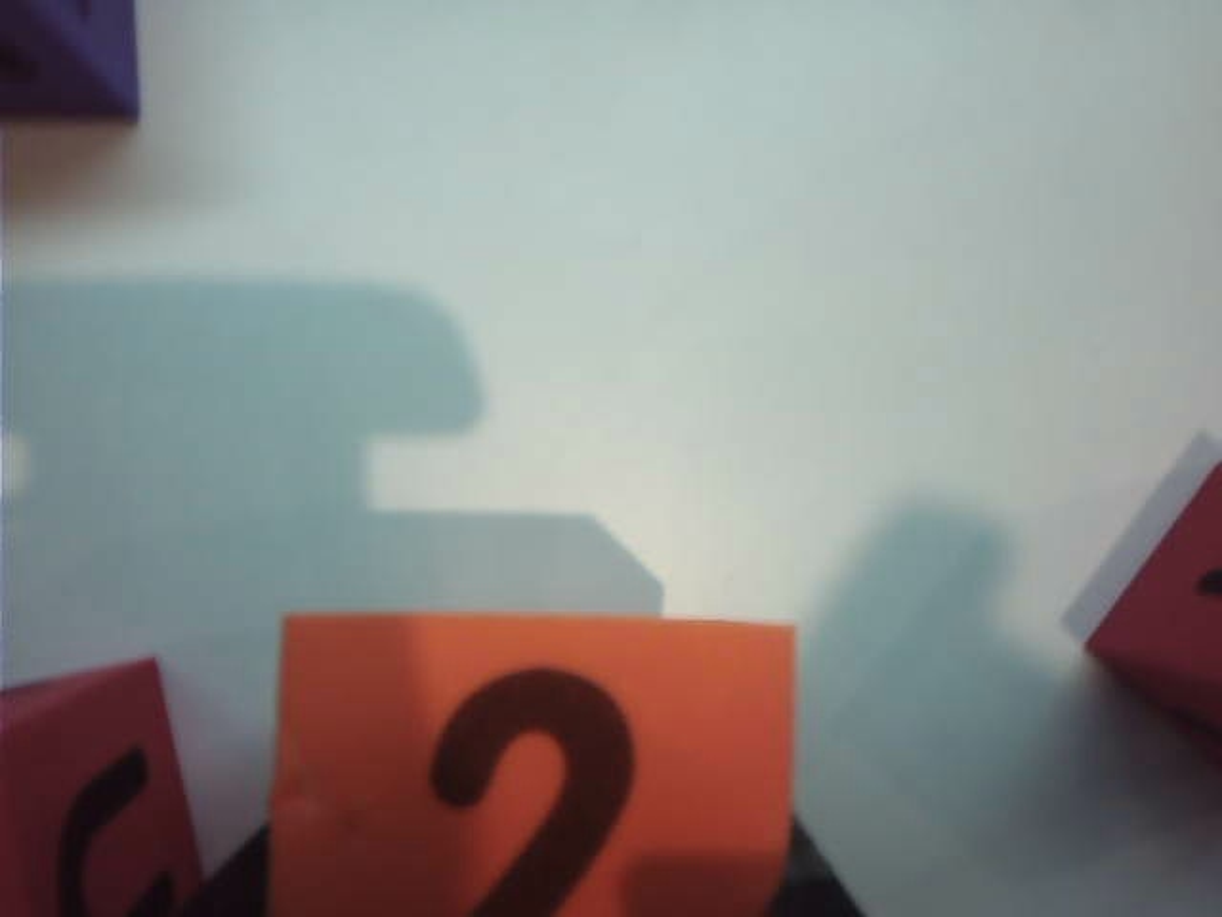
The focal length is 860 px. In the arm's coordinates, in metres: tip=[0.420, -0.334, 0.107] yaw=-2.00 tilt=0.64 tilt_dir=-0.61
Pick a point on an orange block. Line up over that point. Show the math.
Orange block: at (489, 765)
Where the gripper would land: (542, 808)
Offset right in the picture: about -0.006 m
Offset up in the picture: about 0.007 m
Picture right, in the arm's axes = (cos(yaw), sin(yaw)) = (cos(-2.00), sin(-2.00)) = (-0.416, -0.909)
Picture up, in the arm's axes = (-sin(yaw), cos(yaw)) = (0.909, -0.416)
Move = offset right * picture right + offset up * picture up = -0.006 * (-0.416, -0.909) + 0.007 * (0.909, -0.416) = (0.009, 0.003) m
New position = tip + move = (0.420, -0.334) + (0.009, 0.003) = (0.429, -0.331) m
Distance to move = sqrt(0.009^2 + 0.003^2) = 0.009 m
Lined up to begin with (within 0.02 m)? 0.009 < 0.02, so yes
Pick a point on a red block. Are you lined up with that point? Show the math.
Red block: at (96, 820)
Where the gripper would land: (542, 808)
Offset right in the picture: about -0.058 m
Offset up in the picture: about -0.009 m
Picture right, in the arm's axes = (cos(yaw), sin(yaw)) = (cos(-2.00), sin(-2.00)) = (-0.416, -0.909)
Picture up, in the arm's axes = (-sin(yaw), cos(yaw)) = (0.909, -0.416)
Move = offset right * picture right + offset up * picture up = -0.058 * (-0.416, -0.909) + (-0.009) * (0.909, -0.416) = (0.016, 0.056) m
New position = tip + move = (0.420, -0.334) + (0.016, 0.056) = (0.436, -0.278) m
Distance to move = sqrt(0.016^2 + 0.056^2) = 0.058 m
Lined up (within 0.02 m)? 0.058 >= 0.02, so no
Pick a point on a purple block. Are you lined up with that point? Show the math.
Purple block: at (65, 48)
Where the gripper would land: (542, 808)
Offset right in the picture: about -0.072 m
Offset up in the picture: about 0.099 m
Picture right, in the arm's axes = (cos(yaw), sin(yaw)) = (cos(-2.00), sin(-2.00)) = (-0.416, -0.909)
Picture up, in the arm's axes = (-sin(yaw), cos(yaw)) = (0.909, -0.416)
Move = offset right * picture right + offset up * picture up = -0.072 * (-0.416, -0.909) + 0.099 * (0.909, -0.416) = (0.120, 0.024) m
New position = tip + move = (0.420, -0.334) + (0.120, 0.024) = (0.540, -0.310) m
Distance to move = sqrt(0.120^2 + 0.024^2) = 0.122 m
Lined up (within 0.02 m)? 0.122 >= 0.02, so no
